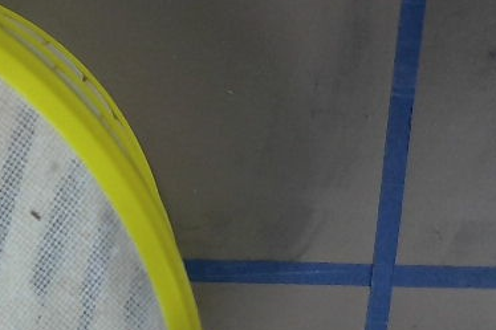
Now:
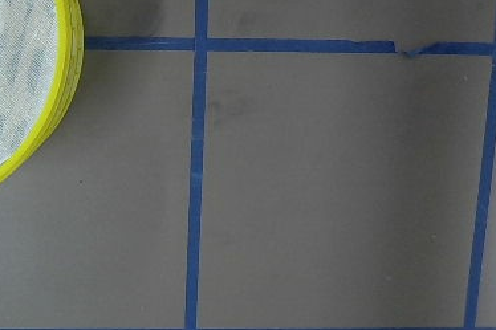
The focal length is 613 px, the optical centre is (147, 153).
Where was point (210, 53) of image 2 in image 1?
[396, 291]
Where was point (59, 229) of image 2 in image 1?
out of view
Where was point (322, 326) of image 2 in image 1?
out of view
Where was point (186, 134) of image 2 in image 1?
out of view
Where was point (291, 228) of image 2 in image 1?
out of view
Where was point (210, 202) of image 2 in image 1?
out of view
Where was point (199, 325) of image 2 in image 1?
out of view
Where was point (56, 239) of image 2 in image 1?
out of view
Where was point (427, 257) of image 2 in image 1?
out of view
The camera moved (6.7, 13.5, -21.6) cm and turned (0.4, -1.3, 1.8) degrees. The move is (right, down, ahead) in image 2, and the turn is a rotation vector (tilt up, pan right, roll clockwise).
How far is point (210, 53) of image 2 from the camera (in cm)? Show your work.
Same point in image 1: (396, 291)
Lens distortion: small
With the camera's turn undone = (396, 291) rotated by (-0.4, 1.3, -1.8) degrees = (417, 289)
Shift in y = 289 - 53 = 236 px
Pixels from centre = 289 - 153 = 136 px
Depth = (focal length * move down - pixels from centre * move ahead) / shift = (613 * 13.5 - 136 * (-21.6)) / 236 = (8275.5 - (-2937.6)) / 236 = 11213.1 / 236 = 47.5 cm
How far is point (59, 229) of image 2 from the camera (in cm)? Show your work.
Same point in image 1: out of view, so can't triangulate
Estimated depth ~ 49.5 cm
